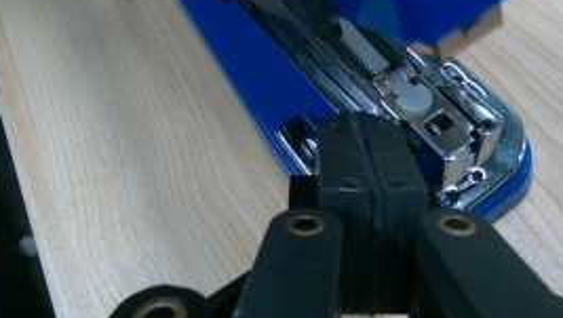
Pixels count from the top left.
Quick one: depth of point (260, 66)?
Roughly 0.138 meters.
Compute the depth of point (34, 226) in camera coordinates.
Roughly 0.142 meters.
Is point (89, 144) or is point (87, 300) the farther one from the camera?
Point (89, 144).
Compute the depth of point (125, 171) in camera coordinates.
Roughly 0.145 meters.
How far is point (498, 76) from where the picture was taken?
Roughly 0.135 meters.
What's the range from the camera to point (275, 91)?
Roughly 0.133 meters.
